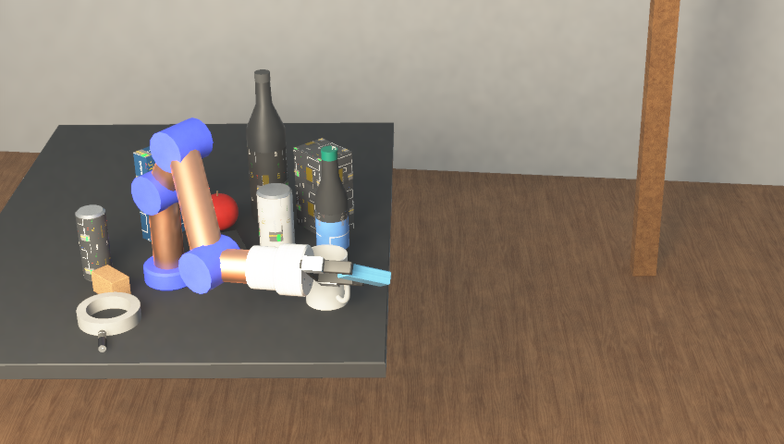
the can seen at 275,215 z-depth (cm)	236
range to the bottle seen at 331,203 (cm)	228
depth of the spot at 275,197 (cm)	234
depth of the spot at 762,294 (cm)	385
